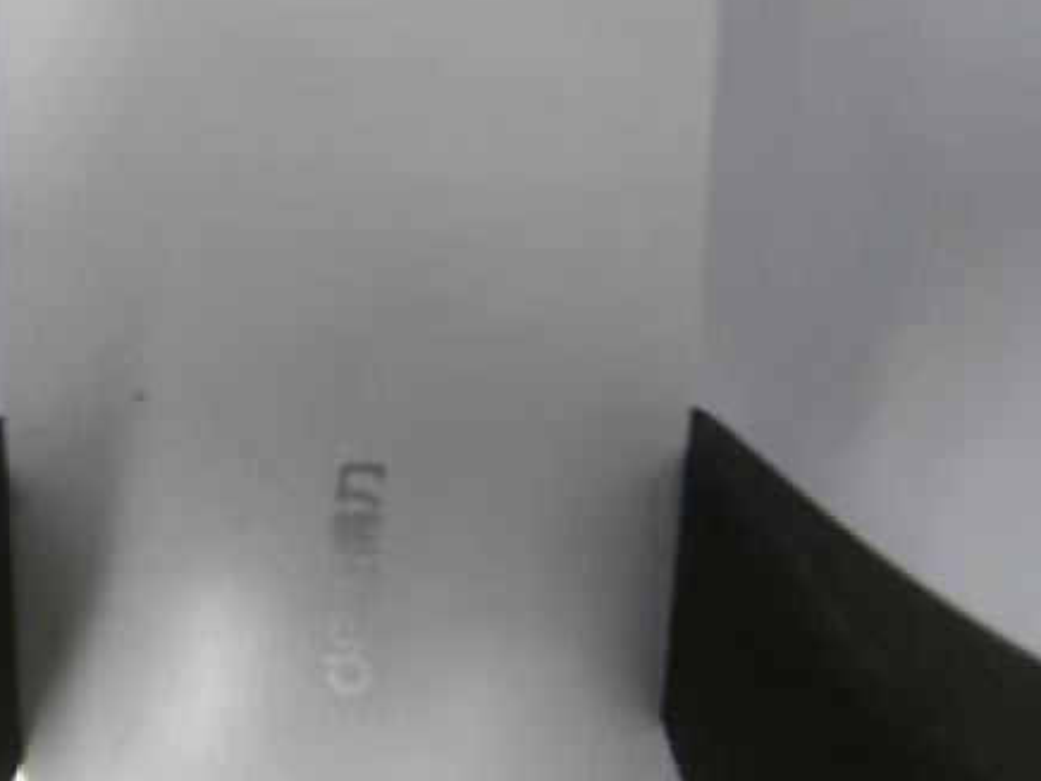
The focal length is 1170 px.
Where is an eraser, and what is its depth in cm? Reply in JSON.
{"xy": [354, 192], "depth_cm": 10.4}
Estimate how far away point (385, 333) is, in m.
0.106
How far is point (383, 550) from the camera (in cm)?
10.9
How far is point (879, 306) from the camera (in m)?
0.138
